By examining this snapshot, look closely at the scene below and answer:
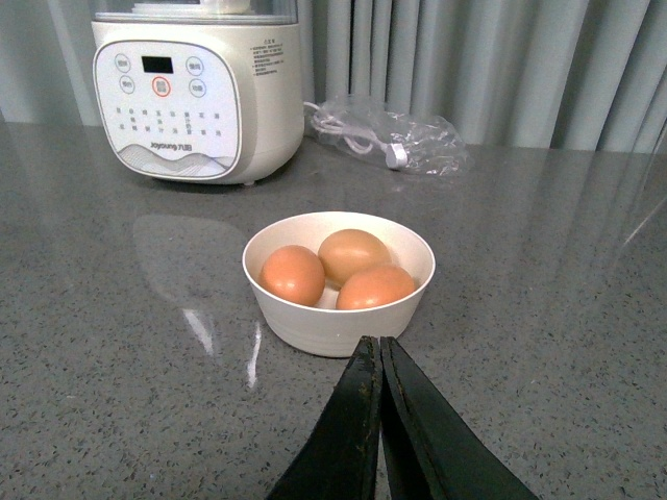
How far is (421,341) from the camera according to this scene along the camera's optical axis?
25.9cm

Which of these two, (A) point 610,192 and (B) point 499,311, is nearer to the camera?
(B) point 499,311

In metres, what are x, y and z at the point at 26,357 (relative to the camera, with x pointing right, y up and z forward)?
(-0.181, -0.060, 0.242)

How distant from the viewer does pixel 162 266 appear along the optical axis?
0.33 m

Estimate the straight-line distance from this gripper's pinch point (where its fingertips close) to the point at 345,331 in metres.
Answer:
0.12

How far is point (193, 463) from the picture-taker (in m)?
0.19

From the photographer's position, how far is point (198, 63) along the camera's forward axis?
0.37 metres

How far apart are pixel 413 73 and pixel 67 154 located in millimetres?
513

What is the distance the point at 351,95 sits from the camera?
0.63m

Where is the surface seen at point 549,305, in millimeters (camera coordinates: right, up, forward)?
(153, -36, 293)

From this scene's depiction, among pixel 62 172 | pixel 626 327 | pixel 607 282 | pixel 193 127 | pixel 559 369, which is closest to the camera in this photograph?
pixel 559 369

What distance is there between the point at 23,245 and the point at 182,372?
236mm

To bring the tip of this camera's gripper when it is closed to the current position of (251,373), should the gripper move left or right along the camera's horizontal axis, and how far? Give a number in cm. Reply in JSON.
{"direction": "left", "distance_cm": 5.4}

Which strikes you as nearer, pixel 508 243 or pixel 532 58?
pixel 508 243

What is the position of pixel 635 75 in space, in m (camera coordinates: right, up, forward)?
(0.436, 0.261, 0.596)

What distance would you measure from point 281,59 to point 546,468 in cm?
40.9

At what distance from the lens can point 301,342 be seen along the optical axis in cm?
23.6

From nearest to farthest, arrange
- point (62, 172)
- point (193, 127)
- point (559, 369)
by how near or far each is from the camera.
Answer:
point (559, 369) < point (193, 127) < point (62, 172)

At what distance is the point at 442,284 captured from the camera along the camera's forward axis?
314 millimetres

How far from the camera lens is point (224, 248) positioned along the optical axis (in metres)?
0.36

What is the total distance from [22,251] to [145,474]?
0.27m

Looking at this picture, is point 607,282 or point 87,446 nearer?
point 87,446

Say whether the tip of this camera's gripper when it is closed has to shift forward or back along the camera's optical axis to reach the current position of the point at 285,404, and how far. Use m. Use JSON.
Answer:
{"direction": "forward", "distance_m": 0.115}

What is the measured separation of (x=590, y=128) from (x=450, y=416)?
72.1 centimetres

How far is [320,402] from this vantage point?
0.22m

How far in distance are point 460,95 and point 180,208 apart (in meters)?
0.47

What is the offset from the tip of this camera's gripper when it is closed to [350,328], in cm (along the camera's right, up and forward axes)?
(0.1, -1.6, 11.7)
